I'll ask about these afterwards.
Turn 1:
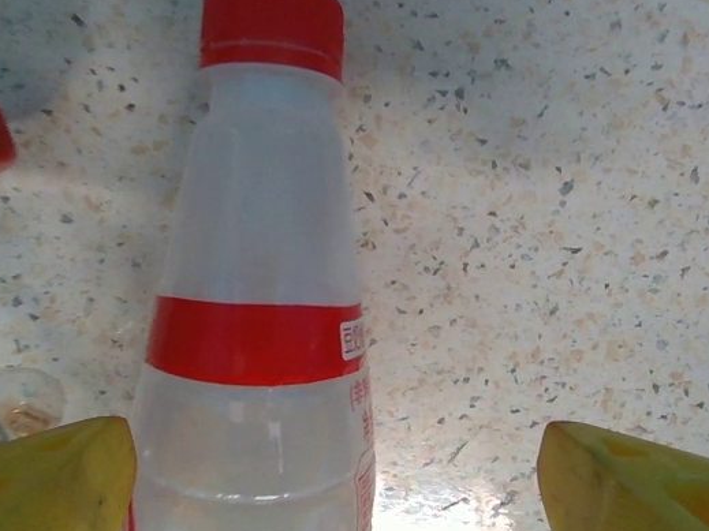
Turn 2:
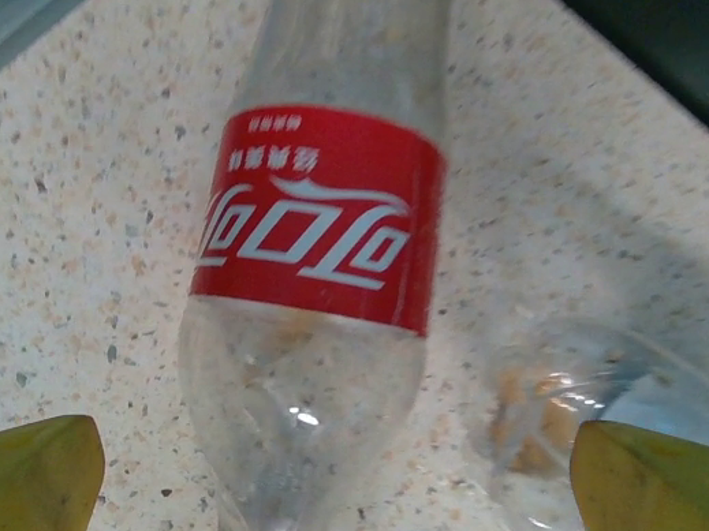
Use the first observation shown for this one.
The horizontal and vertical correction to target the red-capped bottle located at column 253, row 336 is 1.5 cm left and 1.6 cm up.
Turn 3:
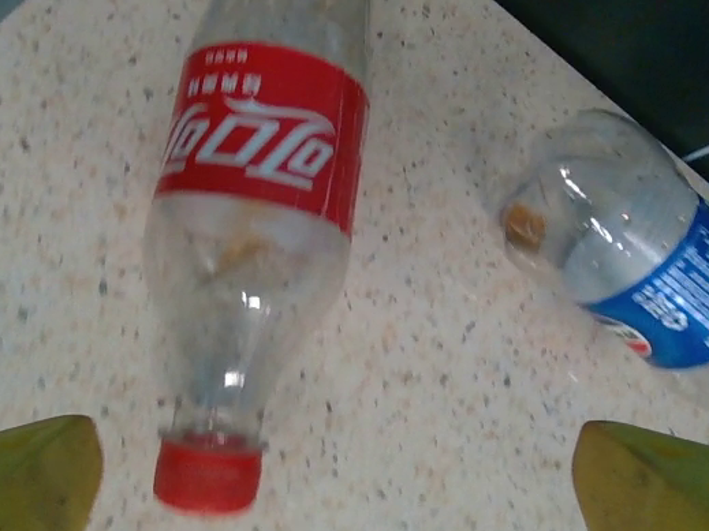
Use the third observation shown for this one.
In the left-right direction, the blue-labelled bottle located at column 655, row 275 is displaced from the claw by 10.5 cm right.
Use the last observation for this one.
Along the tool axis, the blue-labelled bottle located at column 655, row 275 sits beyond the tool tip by 8.6 cm.
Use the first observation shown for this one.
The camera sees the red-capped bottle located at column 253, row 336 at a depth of 9.5 cm.
